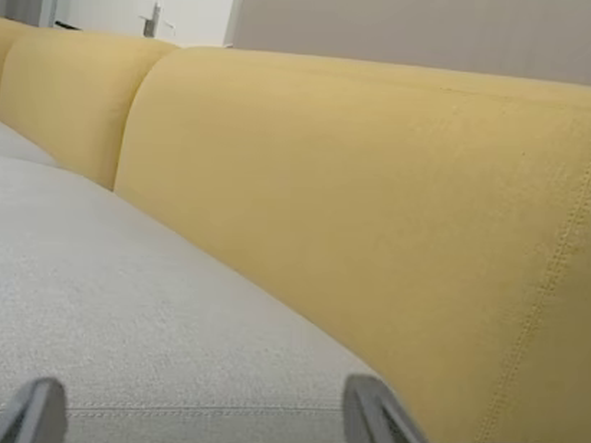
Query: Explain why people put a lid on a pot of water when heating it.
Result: A lid traps heat and steam, so the water boils sooner.
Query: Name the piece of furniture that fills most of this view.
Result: A cushioned sofa
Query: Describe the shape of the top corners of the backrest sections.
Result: Softly rounded
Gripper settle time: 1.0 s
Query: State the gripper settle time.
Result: The gripper settle time is 1.0 s.
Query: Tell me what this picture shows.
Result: A close view of a sofa with grey seats and yellow backrests, with two dark gripper tips at the bottom edge and a pale wall behind.
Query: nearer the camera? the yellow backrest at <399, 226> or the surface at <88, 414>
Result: The surface at <88, 414>, by the look of it.
